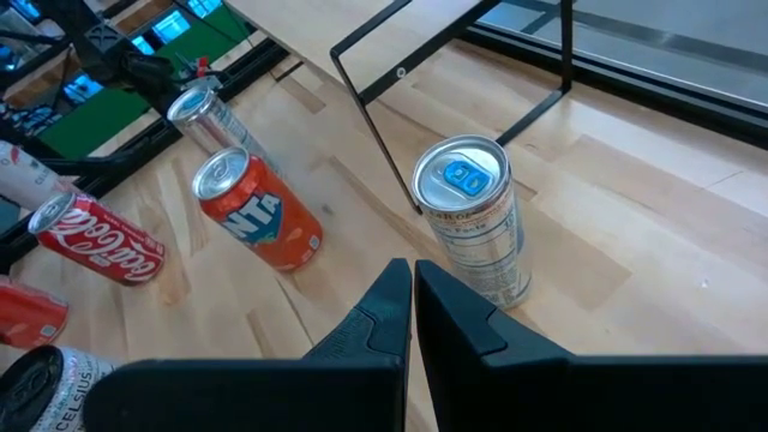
how much do i slide the jaws over and up or down so they're lined up on the white canned beverage near <462, 175>
(Unit: centimetres) No need to be exact. Say it as you would aloud.
right three centimetres, up zero centimetres

Robot, how far are your fingertips from the orange Fanta can (centimetres)? No need to be exact. Say it as you would aloud.
twenty-three centimetres

What distance separates the white canned beverage near <462, 175> from the camera (centimetres)? No need to be exact. Say it as you would aloud.
twenty centimetres

